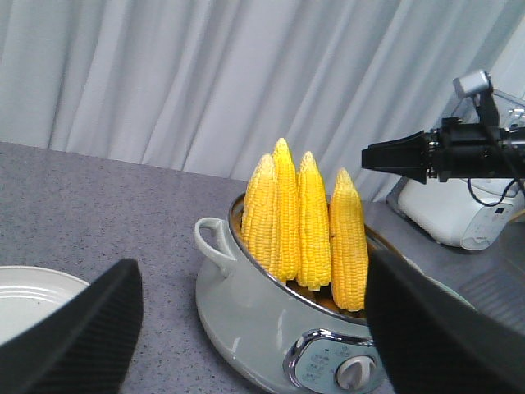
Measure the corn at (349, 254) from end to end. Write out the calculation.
Physical size ≈ 17.6 cm
Opposite edges: (346, 170), (351, 310)
Apparent size = √((351 - 346)² + (310 - 170)²) = 140 px
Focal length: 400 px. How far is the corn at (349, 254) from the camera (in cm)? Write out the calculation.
Depth = focal length · physical size / apparent size = 400 · 17.6 / 140 = 50.3 cm
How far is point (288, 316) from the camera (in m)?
0.375
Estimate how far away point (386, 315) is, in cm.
10.5
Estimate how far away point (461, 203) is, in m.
0.913
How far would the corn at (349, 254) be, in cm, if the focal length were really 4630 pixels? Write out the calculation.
Depth = focal length · physical size / apparent size = 4630 · 17.6 / 140 = 582.1 cm
